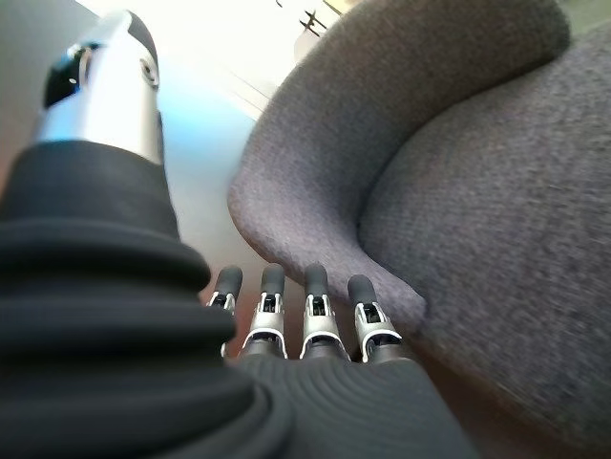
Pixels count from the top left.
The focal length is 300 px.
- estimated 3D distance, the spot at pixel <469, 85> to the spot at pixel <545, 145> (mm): 304
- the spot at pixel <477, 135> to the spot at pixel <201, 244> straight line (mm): 817
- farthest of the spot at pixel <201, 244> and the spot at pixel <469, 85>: spot at pixel <201, 244>
